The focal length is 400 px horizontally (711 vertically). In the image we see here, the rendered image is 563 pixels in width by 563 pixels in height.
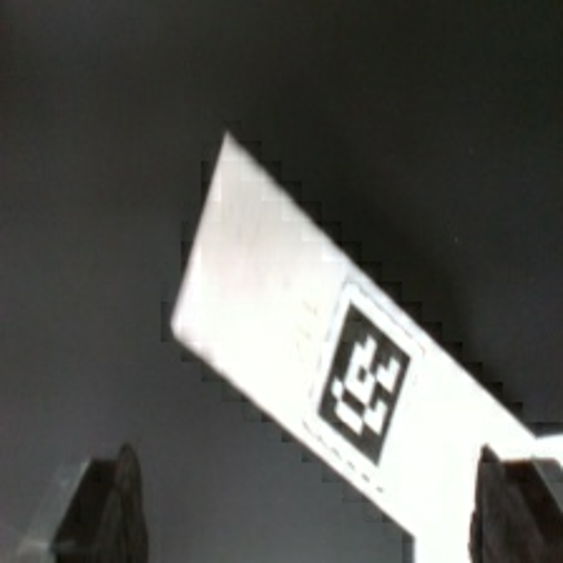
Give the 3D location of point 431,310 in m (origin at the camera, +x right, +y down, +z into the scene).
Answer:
(0.052, 0.007, 0.142)

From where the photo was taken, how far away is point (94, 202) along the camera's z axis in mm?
126

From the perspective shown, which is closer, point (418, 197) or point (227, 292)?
point (227, 292)

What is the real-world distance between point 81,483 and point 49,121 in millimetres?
77

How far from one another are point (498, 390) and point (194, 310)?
4.47 inches

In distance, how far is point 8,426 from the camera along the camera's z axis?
0.129 meters

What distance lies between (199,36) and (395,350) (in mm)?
80

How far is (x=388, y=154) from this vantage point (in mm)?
135

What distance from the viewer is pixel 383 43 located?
13.1 centimetres

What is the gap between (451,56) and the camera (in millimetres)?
134

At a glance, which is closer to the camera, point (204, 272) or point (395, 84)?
point (204, 272)

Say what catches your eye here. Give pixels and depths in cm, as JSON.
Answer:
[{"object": "loose leg", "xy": [353, 340], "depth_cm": 10.8}]

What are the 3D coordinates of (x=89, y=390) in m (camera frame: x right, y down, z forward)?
(-0.064, 0.021, 0.131)

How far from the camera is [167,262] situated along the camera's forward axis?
130mm

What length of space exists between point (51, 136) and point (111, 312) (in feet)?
0.115

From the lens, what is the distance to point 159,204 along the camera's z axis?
5.03 inches

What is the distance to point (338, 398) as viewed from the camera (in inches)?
4.28
